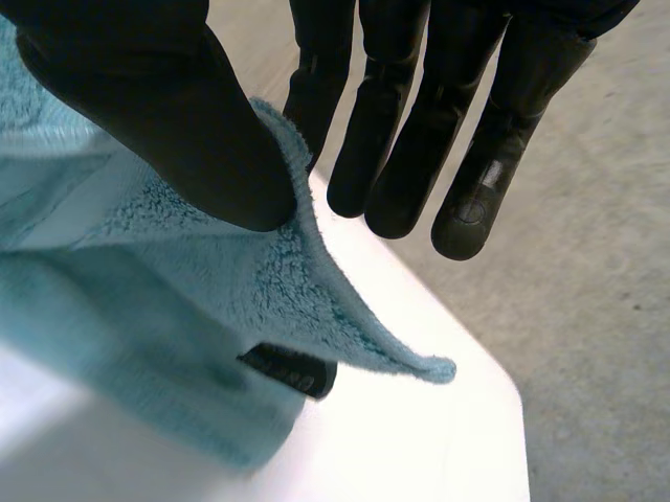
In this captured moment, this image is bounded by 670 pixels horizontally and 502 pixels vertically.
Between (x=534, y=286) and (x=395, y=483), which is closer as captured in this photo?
(x=395, y=483)

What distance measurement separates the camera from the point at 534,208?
1.955 ft

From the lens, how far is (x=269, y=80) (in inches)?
27.30

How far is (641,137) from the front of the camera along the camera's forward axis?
52.9 cm

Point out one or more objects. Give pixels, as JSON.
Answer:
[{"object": "black label", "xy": [288, 368]}]

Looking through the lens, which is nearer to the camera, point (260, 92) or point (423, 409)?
point (423, 409)

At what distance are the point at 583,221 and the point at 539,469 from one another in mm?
426

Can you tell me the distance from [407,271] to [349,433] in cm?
38.5

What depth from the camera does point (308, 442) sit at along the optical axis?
29.3 centimetres

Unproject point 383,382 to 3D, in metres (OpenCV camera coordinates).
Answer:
(0.051, 0.132, 0.404)

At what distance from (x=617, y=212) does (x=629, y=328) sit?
172mm

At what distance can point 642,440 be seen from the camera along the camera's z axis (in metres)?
0.619

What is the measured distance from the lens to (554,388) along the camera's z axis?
0.648 m

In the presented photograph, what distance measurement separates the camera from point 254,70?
0.699 metres

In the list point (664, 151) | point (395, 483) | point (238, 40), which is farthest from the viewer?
point (238, 40)

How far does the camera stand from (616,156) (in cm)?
54.4

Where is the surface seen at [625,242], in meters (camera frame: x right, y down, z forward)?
(0.407, -0.008, 0.565)

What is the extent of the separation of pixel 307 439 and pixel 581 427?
0.563m
